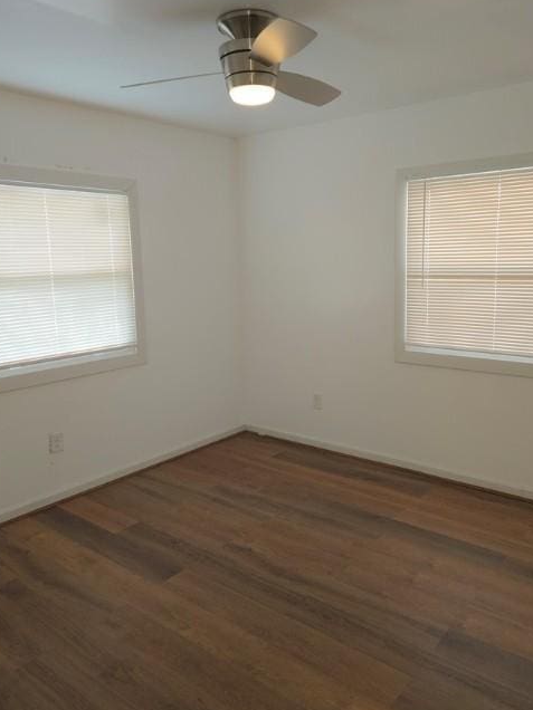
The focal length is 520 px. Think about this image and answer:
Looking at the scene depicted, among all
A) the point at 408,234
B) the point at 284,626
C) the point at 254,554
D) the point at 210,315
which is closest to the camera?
the point at 284,626

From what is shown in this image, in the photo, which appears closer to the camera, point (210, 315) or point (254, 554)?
point (254, 554)

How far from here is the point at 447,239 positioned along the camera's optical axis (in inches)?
133

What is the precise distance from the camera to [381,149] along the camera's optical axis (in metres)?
3.55

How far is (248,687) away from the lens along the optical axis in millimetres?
1951

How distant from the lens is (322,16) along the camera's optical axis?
202 centimetres

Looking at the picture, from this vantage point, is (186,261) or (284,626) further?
(186,261)

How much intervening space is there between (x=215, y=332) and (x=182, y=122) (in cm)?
166

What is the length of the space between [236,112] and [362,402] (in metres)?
2.27

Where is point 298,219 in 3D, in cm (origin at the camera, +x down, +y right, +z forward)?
(-108, 26, 408)

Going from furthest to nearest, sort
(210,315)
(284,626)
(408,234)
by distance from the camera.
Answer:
(210,315), (408,234), (284,626)

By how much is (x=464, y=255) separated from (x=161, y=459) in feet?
8.85

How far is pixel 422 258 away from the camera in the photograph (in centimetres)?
350

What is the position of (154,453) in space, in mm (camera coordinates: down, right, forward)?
(766, -866, 4078)

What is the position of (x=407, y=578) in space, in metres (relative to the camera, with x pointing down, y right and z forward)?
(1.10, 0.69, 2.54)

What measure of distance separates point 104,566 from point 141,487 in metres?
0.95

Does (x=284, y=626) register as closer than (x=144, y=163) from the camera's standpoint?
Yes

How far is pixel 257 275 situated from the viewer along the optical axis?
175 inches

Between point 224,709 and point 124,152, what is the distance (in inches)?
129

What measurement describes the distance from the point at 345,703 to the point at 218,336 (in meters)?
3.05

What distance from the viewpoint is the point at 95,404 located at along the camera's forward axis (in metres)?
3.64

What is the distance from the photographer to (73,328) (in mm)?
3515

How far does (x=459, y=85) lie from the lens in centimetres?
295
